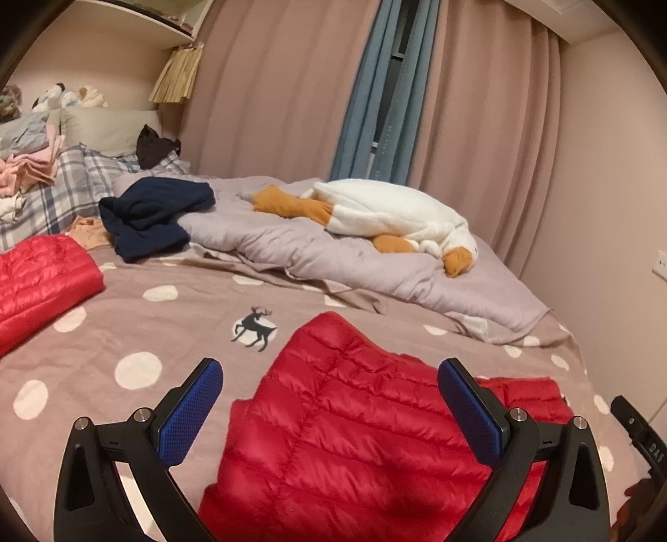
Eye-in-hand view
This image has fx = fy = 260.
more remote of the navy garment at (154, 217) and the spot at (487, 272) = spot at (487, 272)
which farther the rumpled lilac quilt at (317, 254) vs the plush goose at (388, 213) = plush goose
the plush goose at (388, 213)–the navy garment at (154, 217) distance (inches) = 24
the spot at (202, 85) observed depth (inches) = 39
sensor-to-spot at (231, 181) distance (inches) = 40
